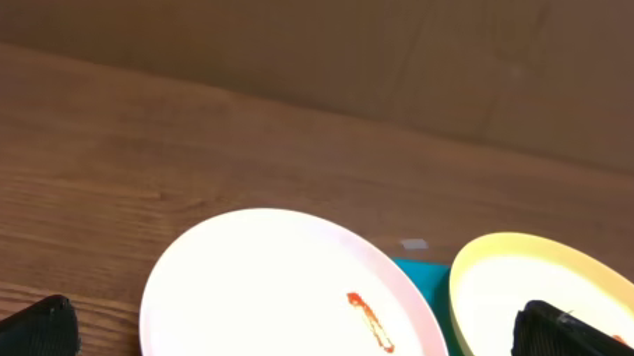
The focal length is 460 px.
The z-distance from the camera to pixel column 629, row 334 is 36 centimetres.
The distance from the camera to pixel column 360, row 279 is 33 centimetres.
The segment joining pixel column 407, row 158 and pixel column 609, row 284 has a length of 25 centimetres.
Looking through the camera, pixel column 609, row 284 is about 38 centimetres away.
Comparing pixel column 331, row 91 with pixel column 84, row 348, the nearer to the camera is pixel column 84, row 348.
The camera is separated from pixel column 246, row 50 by 58 centimetres.
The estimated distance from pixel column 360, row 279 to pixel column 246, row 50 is 37 centimetres.
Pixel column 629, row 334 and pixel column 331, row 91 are 41 centimetres apart.
